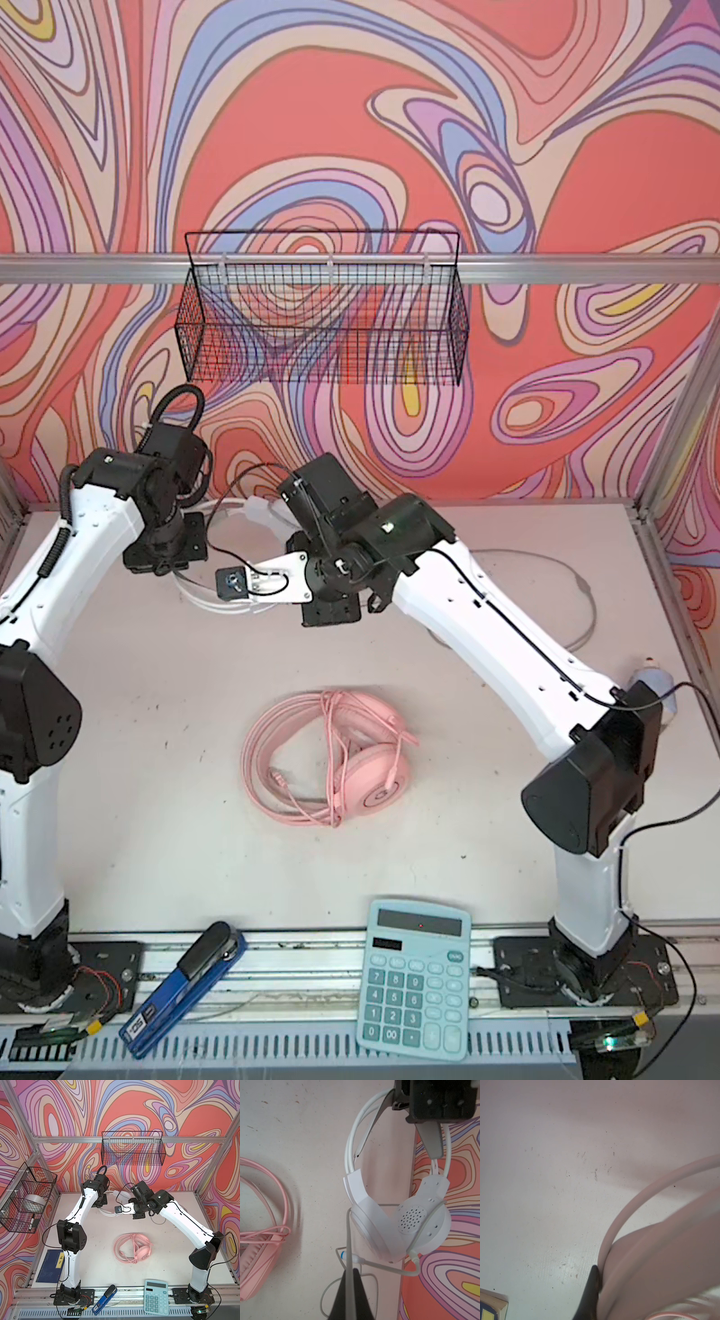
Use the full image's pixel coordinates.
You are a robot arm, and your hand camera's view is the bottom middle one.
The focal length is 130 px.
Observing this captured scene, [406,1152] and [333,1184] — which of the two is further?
[406,1152]

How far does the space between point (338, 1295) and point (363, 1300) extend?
0.01m

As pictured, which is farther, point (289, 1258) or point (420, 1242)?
point (289, 1258)

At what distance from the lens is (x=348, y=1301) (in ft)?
0.21

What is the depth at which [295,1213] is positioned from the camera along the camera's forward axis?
0.30 m

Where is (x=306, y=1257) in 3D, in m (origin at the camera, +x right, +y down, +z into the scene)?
(-0.134, 0.134, 0.327)

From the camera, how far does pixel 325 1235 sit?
350mm

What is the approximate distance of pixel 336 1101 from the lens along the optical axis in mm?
340

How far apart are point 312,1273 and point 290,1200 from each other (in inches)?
7.15

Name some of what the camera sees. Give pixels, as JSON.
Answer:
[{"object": "white headphones", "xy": [395, 1221]}]

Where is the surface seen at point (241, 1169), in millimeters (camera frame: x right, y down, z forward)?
(-231, -55, 245)

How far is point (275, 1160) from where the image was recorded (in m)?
0.28

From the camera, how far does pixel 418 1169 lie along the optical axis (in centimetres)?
54.4

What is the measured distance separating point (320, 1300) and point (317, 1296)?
0.01 meters

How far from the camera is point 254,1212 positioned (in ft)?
0.86

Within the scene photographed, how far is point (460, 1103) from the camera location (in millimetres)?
133

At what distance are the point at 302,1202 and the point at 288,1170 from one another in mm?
75

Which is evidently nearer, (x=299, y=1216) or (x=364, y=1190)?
(x=364, y=1190)
